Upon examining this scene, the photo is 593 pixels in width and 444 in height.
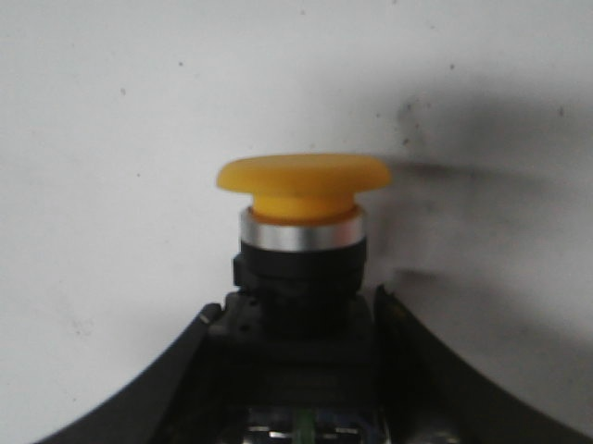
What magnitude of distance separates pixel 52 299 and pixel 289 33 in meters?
0.12

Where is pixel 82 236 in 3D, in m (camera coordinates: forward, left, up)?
(0.158, 0.073, -0.009)

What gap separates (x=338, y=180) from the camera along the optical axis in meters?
0.09

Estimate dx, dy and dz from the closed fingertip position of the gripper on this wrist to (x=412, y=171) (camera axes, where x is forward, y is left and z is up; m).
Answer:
(0.012, -0.031, 0.043)

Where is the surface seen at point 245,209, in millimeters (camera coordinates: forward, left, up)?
(104, 11, 0)

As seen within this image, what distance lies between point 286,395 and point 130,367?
0.09 meters

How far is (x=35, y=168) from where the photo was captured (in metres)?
0.16

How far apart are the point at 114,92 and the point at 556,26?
12.7cm

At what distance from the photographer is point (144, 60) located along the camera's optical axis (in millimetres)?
143

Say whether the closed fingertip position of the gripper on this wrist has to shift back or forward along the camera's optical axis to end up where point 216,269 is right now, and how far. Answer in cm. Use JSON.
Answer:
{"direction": "forward", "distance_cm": 3.2}

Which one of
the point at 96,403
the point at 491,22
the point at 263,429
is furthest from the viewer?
the point at 96,403

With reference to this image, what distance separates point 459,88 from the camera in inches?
4.81

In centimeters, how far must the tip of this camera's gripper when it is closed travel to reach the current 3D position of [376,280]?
3.1

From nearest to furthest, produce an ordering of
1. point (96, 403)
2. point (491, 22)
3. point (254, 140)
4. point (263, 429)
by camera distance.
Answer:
point (263, 429) < point (491, 22) < point (254, 140) < point (96, 403)

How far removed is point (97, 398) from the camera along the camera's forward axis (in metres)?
0.17

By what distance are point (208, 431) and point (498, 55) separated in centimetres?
11.0

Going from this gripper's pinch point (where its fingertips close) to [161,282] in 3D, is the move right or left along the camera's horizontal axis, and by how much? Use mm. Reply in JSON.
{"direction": "left", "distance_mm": 47}

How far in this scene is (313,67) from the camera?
0.13m

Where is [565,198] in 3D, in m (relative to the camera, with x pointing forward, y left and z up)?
(0.120, -0.071, 0.003)

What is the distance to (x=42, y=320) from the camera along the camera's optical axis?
16.8 cm

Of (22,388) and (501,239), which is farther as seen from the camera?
(22,388)

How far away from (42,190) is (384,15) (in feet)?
0.41

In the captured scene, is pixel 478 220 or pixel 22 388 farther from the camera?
pixel 22 388

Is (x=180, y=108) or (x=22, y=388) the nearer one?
(x=180, y=108)

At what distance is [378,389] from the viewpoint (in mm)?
89

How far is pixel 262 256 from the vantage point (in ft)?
0.32

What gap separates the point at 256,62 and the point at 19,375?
0.15 meters
